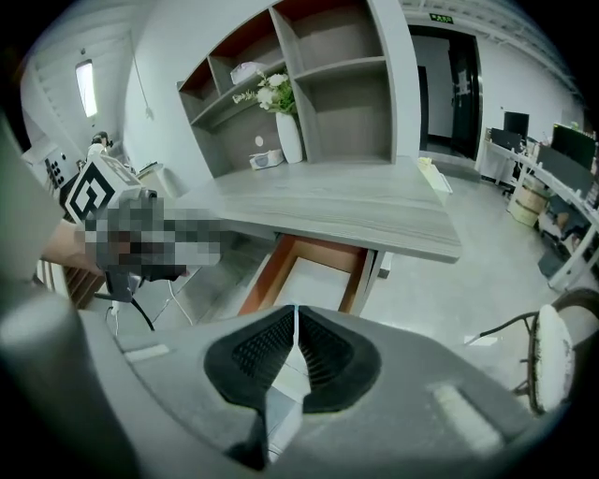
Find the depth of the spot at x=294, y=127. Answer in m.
0.43 m

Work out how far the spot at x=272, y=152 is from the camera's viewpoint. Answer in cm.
52 cm

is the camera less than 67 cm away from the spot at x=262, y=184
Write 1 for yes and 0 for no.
1

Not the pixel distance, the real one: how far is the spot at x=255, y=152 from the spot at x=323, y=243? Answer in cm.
61 cm

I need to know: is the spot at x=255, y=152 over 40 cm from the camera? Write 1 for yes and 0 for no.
1

